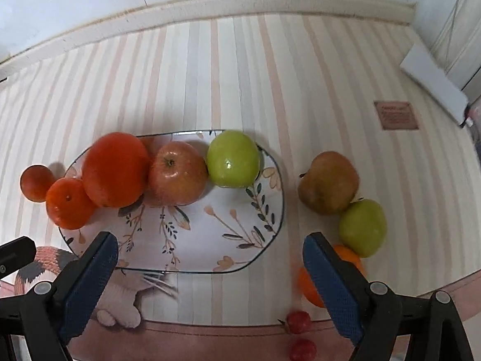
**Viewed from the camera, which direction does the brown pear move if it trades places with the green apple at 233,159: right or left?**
left

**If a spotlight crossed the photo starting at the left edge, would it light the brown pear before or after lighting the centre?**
after

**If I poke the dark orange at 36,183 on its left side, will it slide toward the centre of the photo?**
yes

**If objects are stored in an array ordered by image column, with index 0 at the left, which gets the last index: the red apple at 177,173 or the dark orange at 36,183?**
the red apple

